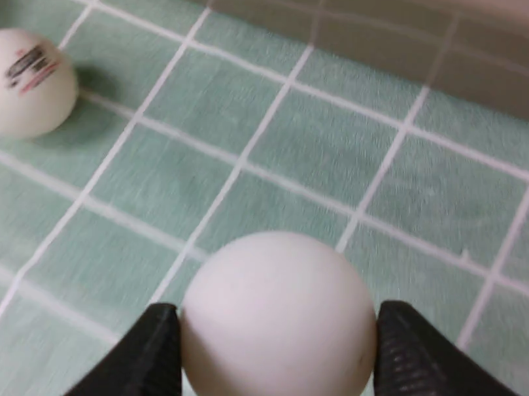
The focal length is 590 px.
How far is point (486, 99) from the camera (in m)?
0.197
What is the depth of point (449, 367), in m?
0.088
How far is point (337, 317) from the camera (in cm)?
10.2
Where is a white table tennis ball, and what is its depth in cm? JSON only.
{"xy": [278, 315], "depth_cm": 10.1}
